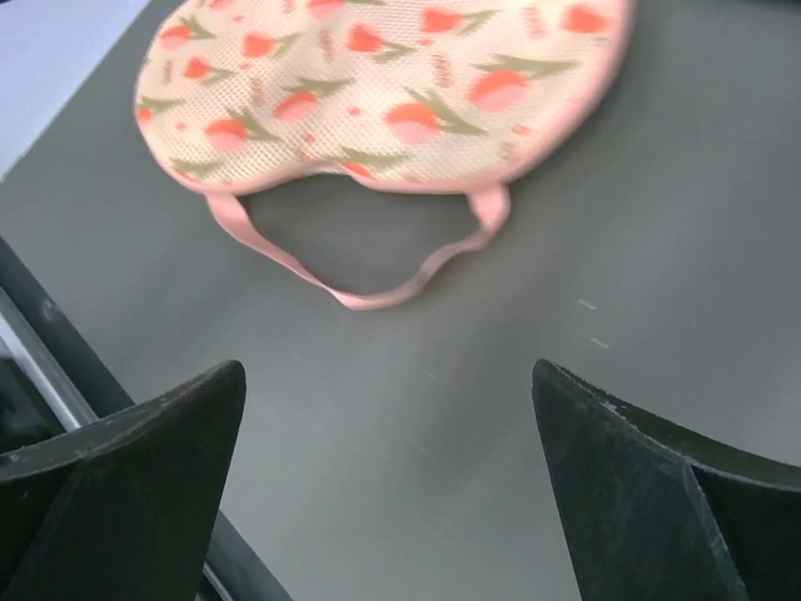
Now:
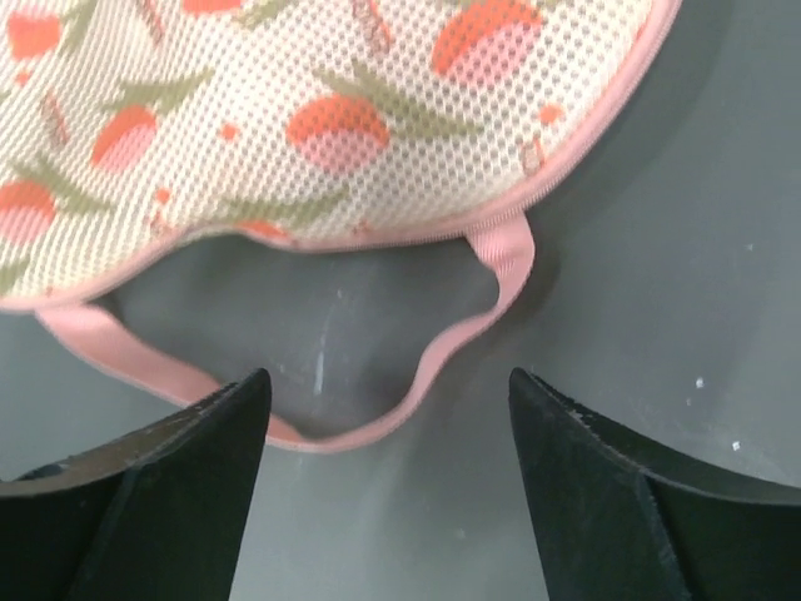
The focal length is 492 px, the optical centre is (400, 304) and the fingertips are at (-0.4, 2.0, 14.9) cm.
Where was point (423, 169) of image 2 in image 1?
[453, 150]
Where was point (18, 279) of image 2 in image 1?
[212, 171]
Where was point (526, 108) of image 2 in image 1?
[512, 127]
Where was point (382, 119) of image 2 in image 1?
[436, 120]
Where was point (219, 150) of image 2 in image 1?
[348, 121]
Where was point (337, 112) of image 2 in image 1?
[414, 112]
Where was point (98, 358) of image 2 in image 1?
[232, 230]
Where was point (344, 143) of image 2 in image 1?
[415, 129]
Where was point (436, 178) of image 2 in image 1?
[459, 156]
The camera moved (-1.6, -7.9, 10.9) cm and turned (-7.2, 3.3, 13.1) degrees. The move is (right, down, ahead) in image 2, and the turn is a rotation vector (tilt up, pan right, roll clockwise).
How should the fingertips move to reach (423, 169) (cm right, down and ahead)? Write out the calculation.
Match in image 1: (453, 150)
Lens distortion: small
Corrected for the turn = (453, 150) rotated by (7.2, -3.3, -13.1) degrees = (381, 75)
Parallax in y = 75 - 169 = -94 px
Pixels from centre = 75 - 304 = -229 px
Depth = (focal length * move down - pixels from centre * move ahead) / parallax = (492 * (-7.9) - (-229) * 10.9) / (-94) = (-3886.8 - (-2496.1)) / (-94) = -1390.7 / (-94) = 14.8 cm
Right of the camera = (x - centre x) * depth / focal length = (423 - 400) * 14.8 / 492 = 0.7 cm
Down from the camera = (y - centre y) * depth / focal length = (169 - 304) * 14.8 / 492 = -4.1 cm
From the fingertips = (right, down, depth) - fingertips = (0.7, -4.1, 14.8) - (-0.4, 2.0, 14.9) = (1.1, -6.1, -0.1) cm
Between the fingers? no
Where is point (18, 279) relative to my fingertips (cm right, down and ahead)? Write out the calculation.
Match in image 1: (212, 171)
Lens distortion: small
Corrected for the turn = (212, 171) rotated by (7.2, -3.3, -13.1) degrees = (136, 151)
Parallax in y = 151 - 279 = -128 px
Pixels from centre = 151 - 304 = -153 px
Depth = (focal length * move down - pixels from centre * move ahead) / parallax = (492 * (-7.9) - (-153) * 10.9) / (-128) = (-3886.8 - (-1667.7)) / (-128) = -2219.1 / (-128) = 17.3 cm
Right of the camera ≈ -13.7 cm
Down from the camera ≈ -0.9 cm
From the fingertips = (right, down, depth) - fingertips = (-13.7, -0.9, 17.3) - (-0.4, 2.0, 14.9) = (-13.3, -2.9, 2.4) cm
Between the fingers? no
